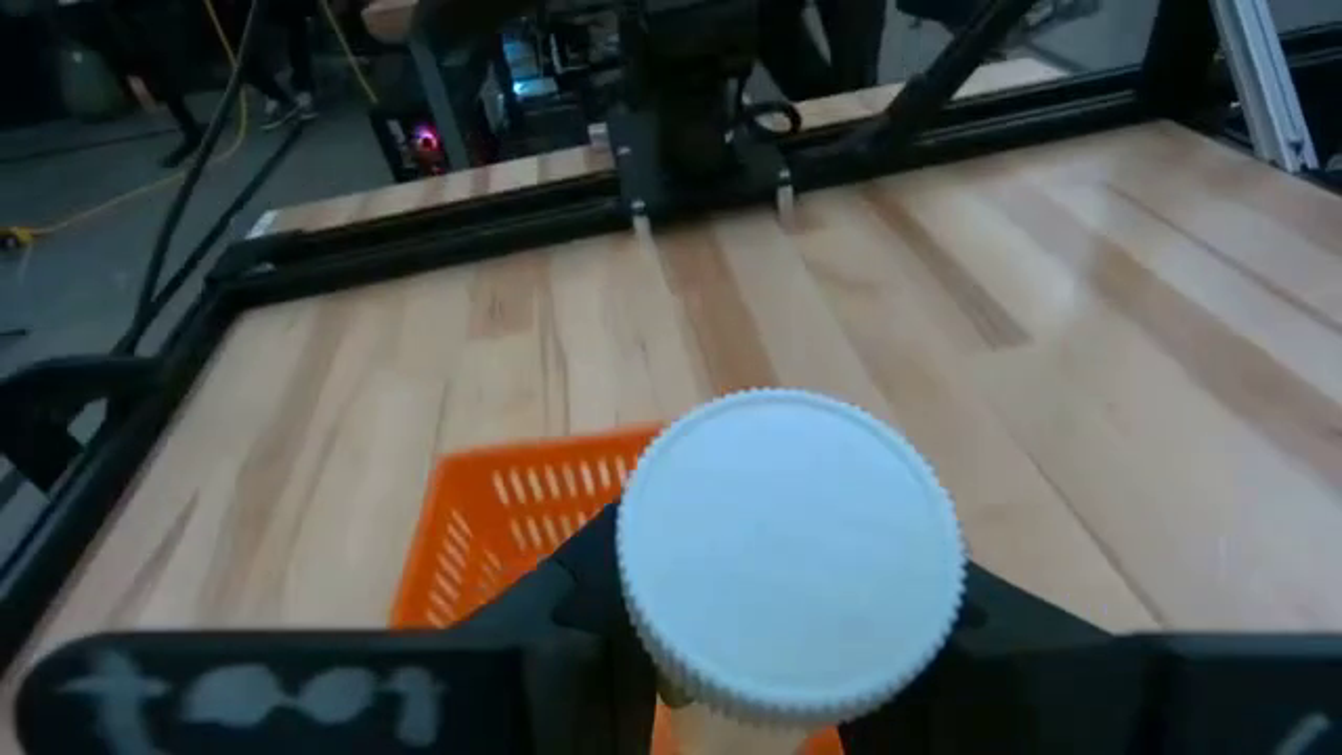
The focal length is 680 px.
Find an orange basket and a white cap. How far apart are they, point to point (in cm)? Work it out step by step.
Orange basket: pixel (514, 493), depth ≈ 27.1 cm
White cap: pixel (789, 548), depth ≈ 5.1 cm
Difference across the image ≈ 7.9 cm
Depth difference = 27.1 − 5.1 = 22.0 cm
Straight-line distance = √(difference across the image² + depth difference²) = √(7.9² + 22.0²) = 23.4 cm
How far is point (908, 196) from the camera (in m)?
0.483
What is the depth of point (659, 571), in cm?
5.0
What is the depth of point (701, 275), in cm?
44.3
